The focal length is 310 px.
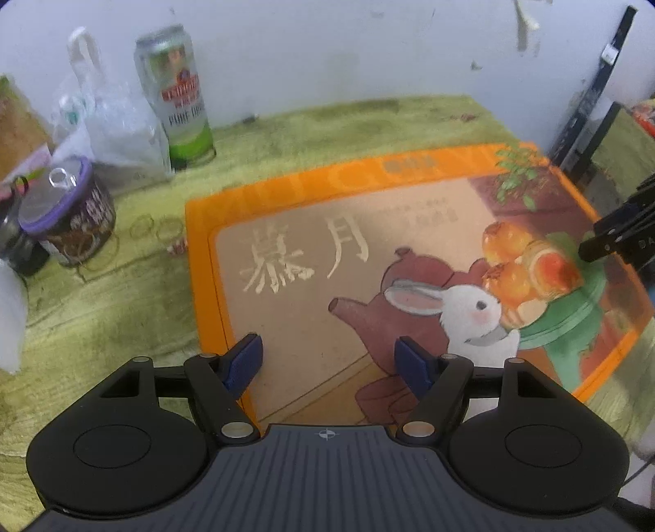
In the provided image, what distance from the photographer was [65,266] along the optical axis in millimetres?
245

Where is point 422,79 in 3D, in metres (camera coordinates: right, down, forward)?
(0.154, -0.309, 0.415)

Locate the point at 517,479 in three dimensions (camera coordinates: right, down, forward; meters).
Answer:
(0.036, 0.040, 0.039)

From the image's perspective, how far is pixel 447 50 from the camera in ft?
1.226

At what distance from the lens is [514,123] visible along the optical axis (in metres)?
0.569

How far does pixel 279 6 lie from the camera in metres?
0.258

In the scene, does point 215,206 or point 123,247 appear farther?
point 123,247

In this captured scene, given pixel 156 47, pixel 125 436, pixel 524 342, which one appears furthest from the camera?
pixel 156 47

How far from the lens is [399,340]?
140 mm

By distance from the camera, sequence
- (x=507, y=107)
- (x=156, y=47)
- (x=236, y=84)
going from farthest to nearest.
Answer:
(x=507, y=107) > (x=236, y=84) > (x=156, y=47)

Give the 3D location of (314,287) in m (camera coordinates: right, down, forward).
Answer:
(-0.008, 0.011, 0.185)

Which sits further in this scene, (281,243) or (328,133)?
(328,133)

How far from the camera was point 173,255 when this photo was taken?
261mm

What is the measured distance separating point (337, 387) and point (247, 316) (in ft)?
0.213

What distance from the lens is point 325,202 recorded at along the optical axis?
220 millimetres

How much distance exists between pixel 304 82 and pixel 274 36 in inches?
3.31

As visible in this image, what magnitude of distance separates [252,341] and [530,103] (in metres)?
0.771

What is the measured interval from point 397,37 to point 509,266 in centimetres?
35.7

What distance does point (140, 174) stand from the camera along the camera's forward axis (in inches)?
11.17

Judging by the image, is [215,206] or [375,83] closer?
[215,206]

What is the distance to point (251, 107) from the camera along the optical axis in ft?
1.200

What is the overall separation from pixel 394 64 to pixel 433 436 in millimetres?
475

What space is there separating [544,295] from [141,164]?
0.388 m
